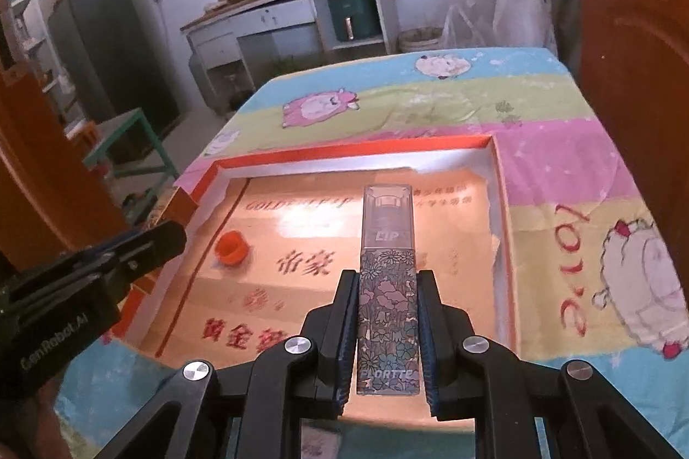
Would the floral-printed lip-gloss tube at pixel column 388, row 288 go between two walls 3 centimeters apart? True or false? True.
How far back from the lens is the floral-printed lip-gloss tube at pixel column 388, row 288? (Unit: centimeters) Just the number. 10.9
